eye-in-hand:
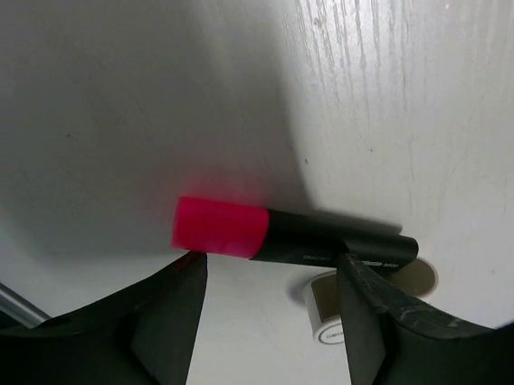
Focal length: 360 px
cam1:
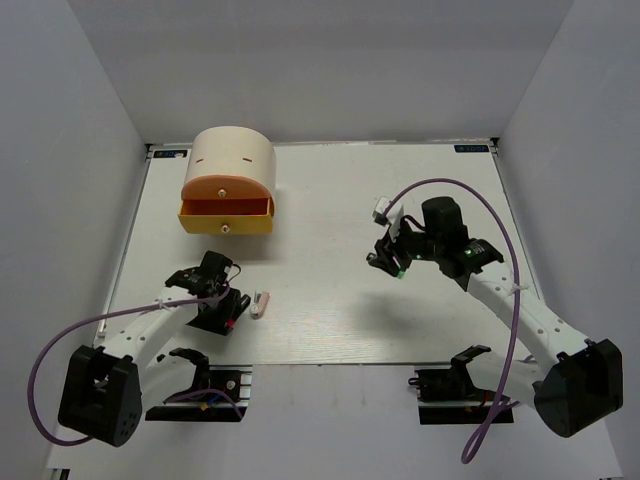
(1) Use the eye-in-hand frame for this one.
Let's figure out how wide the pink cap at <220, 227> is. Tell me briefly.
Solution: 2.0 cm
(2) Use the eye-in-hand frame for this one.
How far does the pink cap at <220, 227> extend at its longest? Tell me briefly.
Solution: Looks like 3.3 cm.
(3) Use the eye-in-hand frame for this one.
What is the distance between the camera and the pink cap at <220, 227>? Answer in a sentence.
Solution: The camera is 13.0 cm from the pink cap at <220, 227>.
